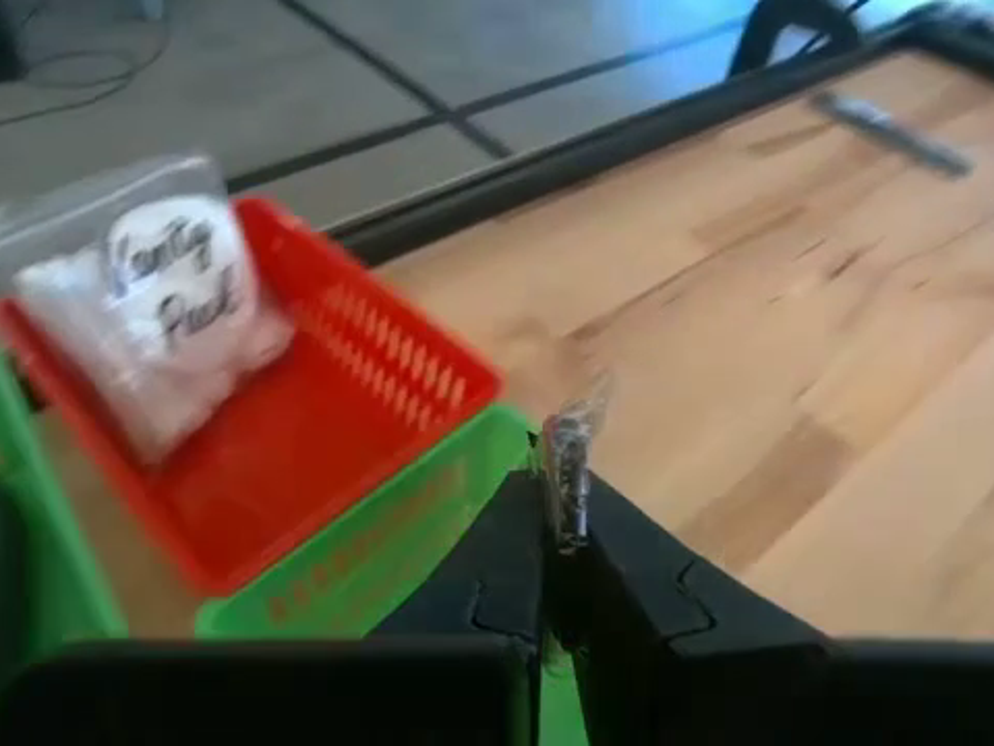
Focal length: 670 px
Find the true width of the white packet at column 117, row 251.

3.2 in

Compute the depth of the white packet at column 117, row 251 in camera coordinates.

9.0 in

